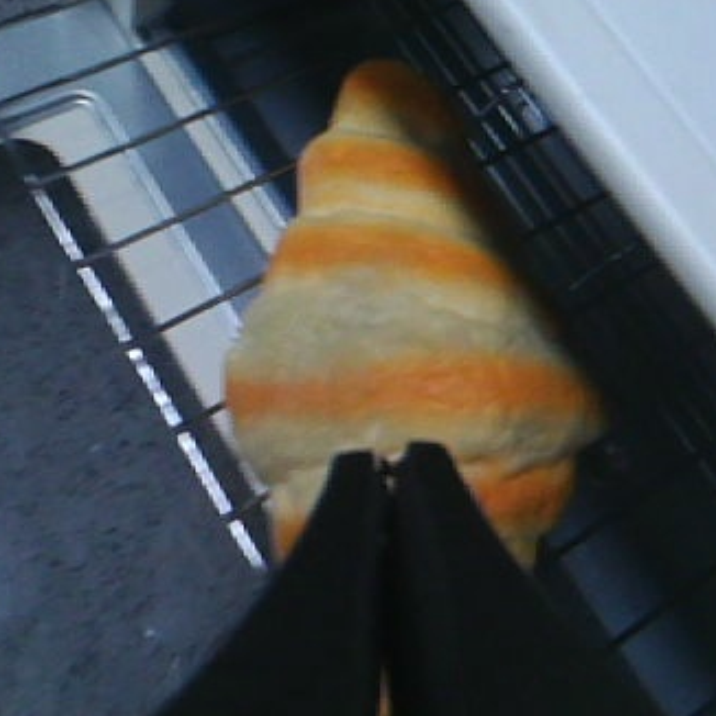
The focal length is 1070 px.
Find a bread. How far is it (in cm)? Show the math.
Location: (396, 332)
Edges: (233, 419), (516, 277)
Span in pixels = √((516 - 233)² + (419 - 277)²) = 317 px
Actual span ≈ 6.6 cm
Depth = focal length · actual span / span in pixels = 1070 · 6.6 / 317 = 22.3 cm
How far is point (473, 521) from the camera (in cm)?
9.5
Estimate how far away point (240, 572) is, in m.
0.281
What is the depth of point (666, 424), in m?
0.310
